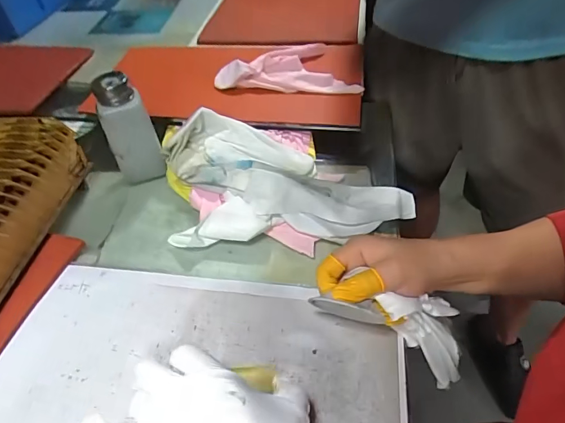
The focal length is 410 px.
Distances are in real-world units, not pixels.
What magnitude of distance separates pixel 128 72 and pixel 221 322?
1.951 ft

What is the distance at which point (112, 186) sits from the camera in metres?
0.525

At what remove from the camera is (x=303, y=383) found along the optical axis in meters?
0.328

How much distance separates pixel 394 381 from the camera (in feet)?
1.065

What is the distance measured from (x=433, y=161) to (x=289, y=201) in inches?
16.10

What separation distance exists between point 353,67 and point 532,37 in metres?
0.283

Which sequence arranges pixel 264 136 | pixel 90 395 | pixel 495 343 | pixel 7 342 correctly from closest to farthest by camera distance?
pixel 90 395 < pixel 7 342 < pixel 264 136 < pixel 495 343

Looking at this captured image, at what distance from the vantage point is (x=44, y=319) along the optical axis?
391mm

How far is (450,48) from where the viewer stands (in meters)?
0.526

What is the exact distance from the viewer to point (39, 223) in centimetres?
43.3

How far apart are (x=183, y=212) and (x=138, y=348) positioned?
0.171m

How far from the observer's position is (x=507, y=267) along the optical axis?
1.138 feet

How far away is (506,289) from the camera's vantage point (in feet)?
1.178

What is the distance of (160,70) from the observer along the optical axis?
2.517ft

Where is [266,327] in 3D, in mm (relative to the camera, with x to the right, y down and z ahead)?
(-14, 105, 367)

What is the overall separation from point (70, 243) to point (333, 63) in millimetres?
479

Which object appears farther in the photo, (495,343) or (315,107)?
(495,343)

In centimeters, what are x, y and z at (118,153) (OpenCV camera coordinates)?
(-19.4, -6.9, 48.4)

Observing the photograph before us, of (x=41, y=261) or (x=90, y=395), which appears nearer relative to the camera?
(x=90, y=395)

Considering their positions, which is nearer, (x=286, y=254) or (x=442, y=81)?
(x=286, y=254)

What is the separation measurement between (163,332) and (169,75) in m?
0.554

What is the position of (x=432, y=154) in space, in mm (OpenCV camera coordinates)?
(269, -101, 719)

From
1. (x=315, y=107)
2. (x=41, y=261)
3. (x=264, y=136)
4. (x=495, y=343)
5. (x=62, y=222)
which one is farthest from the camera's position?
(x=495, y=343)
